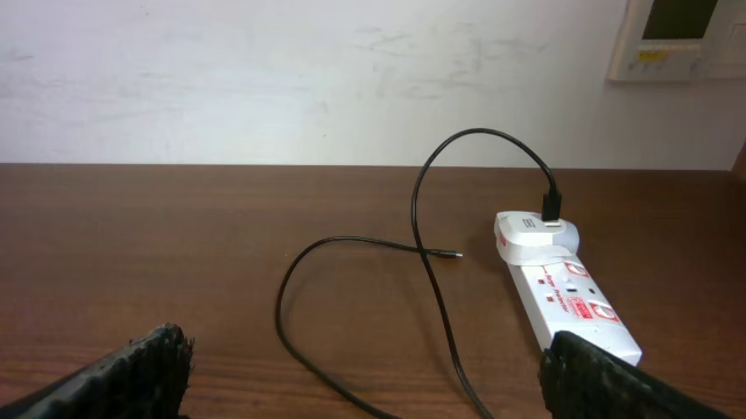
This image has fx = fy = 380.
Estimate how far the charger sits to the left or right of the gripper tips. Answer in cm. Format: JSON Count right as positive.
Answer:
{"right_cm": 5.3}
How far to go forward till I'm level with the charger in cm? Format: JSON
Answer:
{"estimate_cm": 32.4}
